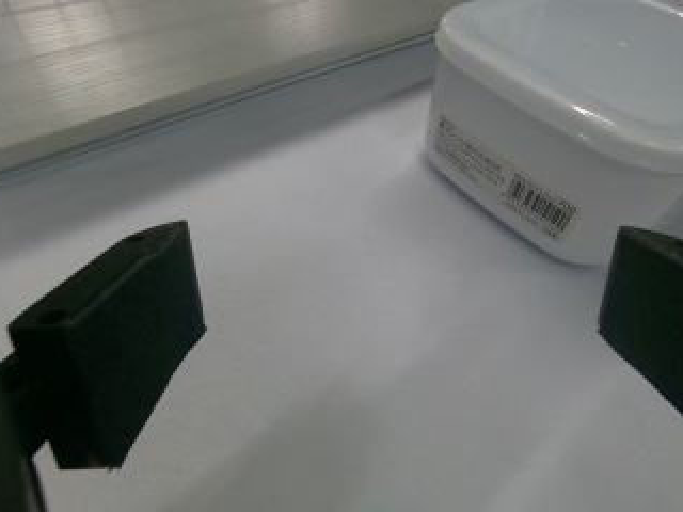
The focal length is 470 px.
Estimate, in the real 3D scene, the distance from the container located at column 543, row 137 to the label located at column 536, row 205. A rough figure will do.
0.03m

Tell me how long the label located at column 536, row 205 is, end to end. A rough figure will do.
0.07m

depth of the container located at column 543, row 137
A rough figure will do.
0.16m

